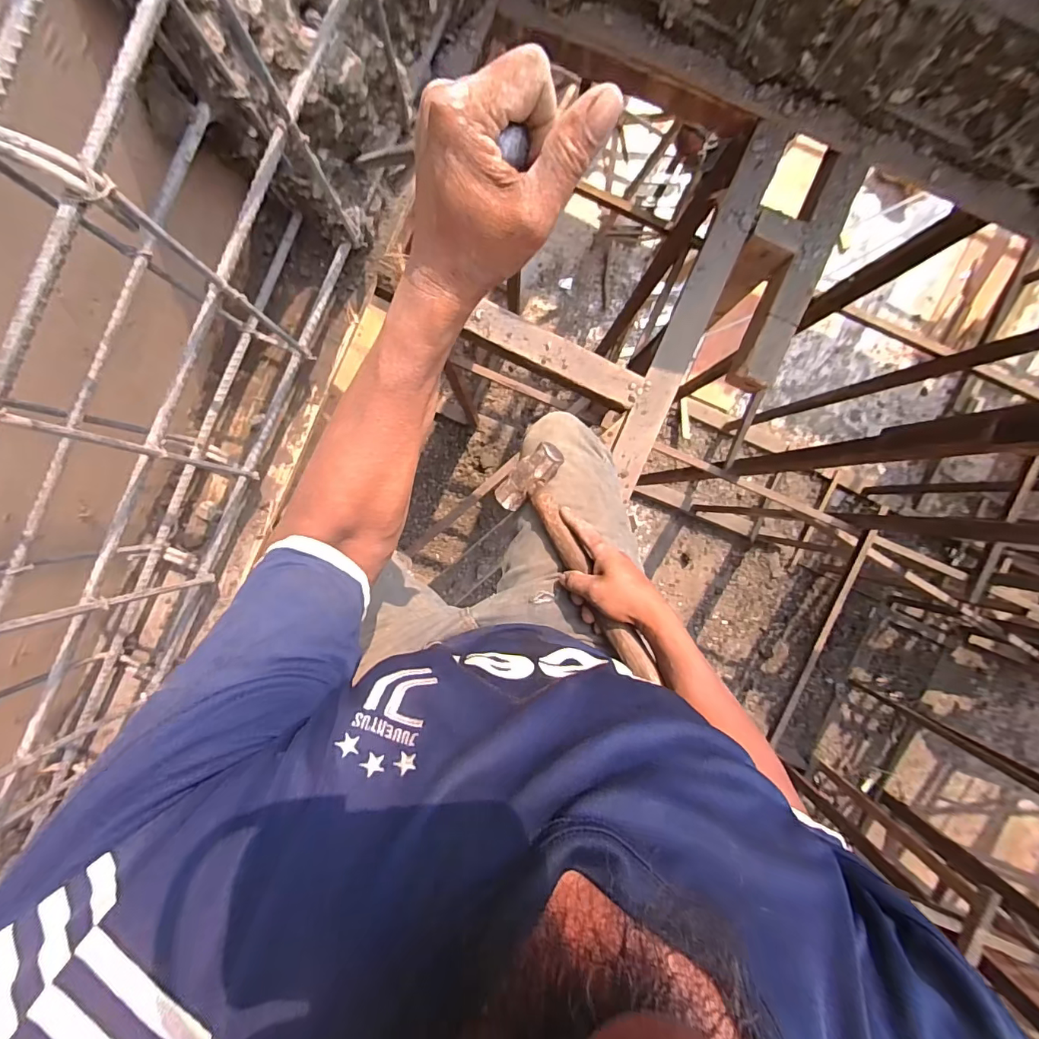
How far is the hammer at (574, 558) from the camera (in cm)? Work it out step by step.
Edge pixels: (538, 444), (645, 680)
Actual size across the view ≈ 30.2 cm
Size in the image = √((645 − 538)² + (680 − 444)²) = 259 px
Focal length ≈ 490 px
Distance from the camera = focal length × actual size ÷ size in the image = 490 × 30.2 ÷ 259 = 57.1 cm
